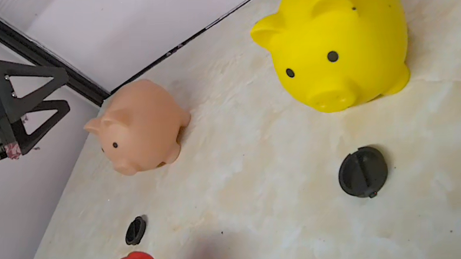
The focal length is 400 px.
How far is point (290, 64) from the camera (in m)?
0.296
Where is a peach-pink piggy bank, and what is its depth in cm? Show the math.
Location: (137, 128)
Edge pixels: (110, 100), (173, 161)
Apparent size = √((173 - 110)² + (161 - 100)²) = 88 px
Physical size ≈ 11.3 cm
Depth = focal length × physical size / apparent size = 400 × 11.3 / 88 = 51.4 cm
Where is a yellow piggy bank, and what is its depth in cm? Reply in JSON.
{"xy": [333, 37], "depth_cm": 27.1}
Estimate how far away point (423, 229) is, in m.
0.247
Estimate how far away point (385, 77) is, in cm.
29.1
